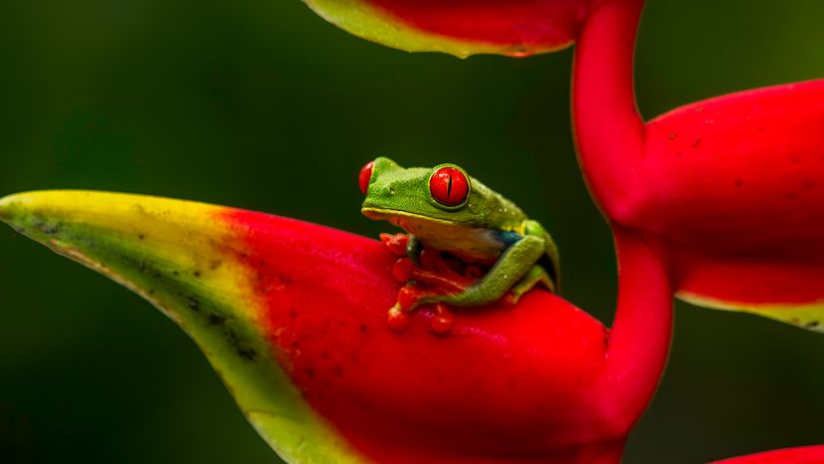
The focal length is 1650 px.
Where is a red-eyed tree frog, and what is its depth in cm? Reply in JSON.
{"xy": [458, 237], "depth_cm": 31.4}
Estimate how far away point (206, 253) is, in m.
0.290
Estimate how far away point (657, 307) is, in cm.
29.8
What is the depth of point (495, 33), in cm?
30.3
